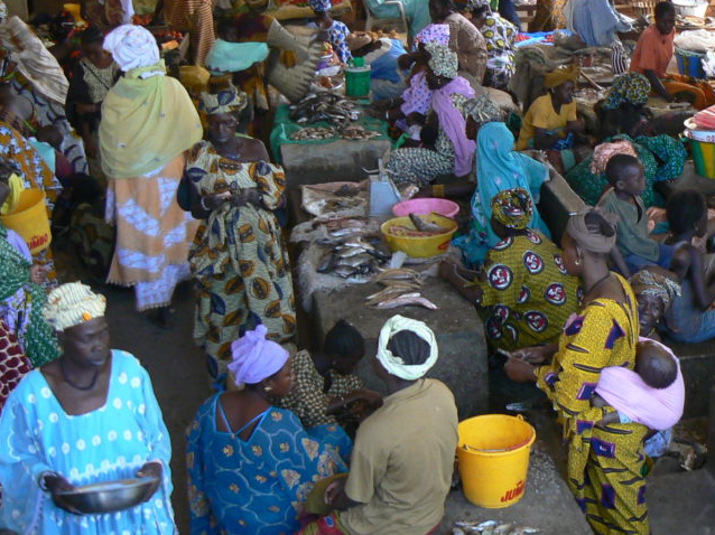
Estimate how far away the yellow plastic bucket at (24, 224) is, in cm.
746.5
